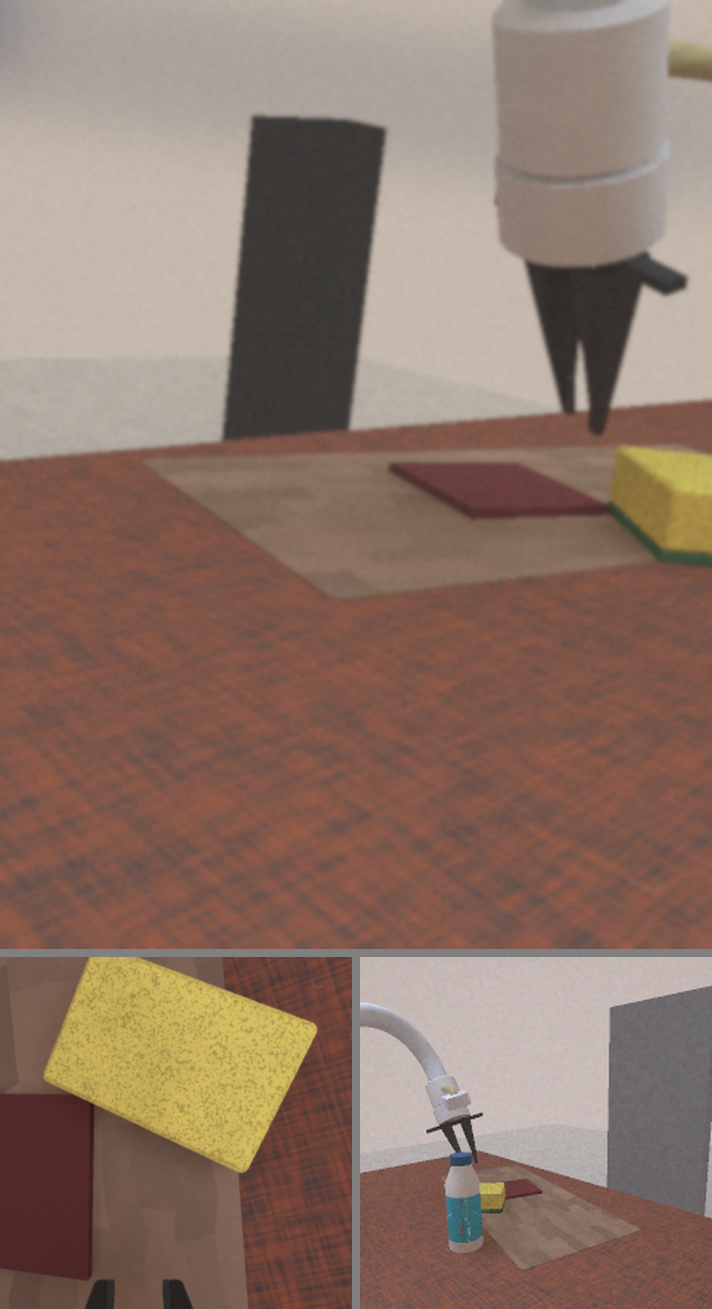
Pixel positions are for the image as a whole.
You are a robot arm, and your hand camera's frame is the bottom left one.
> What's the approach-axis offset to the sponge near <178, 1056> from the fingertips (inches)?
Roughly 2.0 inches.
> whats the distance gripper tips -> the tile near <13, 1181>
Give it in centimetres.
I'd put it at 9.9 centimetres.
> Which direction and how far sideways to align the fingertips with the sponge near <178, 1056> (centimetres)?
1.4 centimetres to the right.
